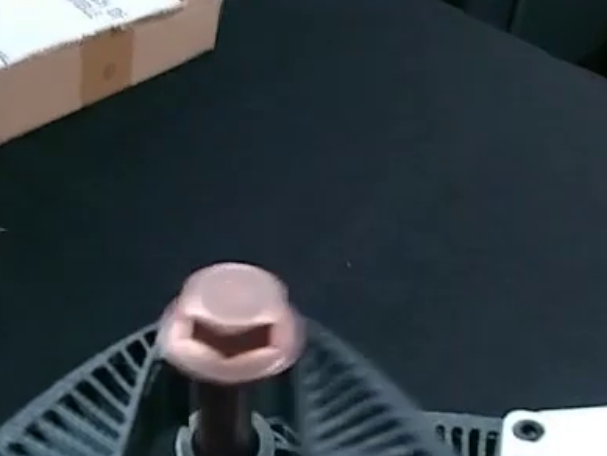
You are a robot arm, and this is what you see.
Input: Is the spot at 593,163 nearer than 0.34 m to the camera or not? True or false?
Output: false
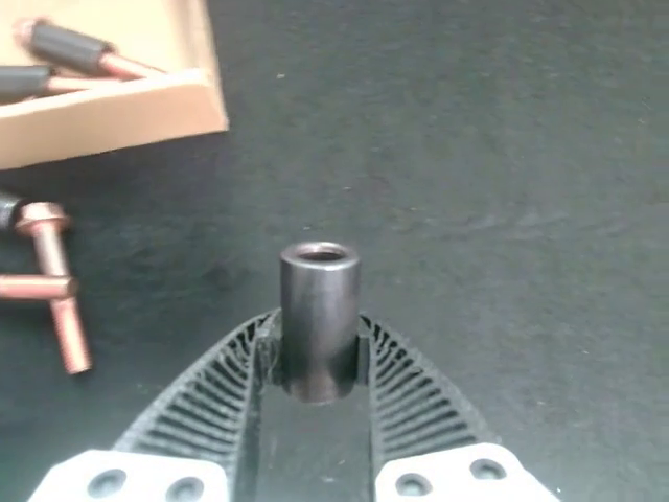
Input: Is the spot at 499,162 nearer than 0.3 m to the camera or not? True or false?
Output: true
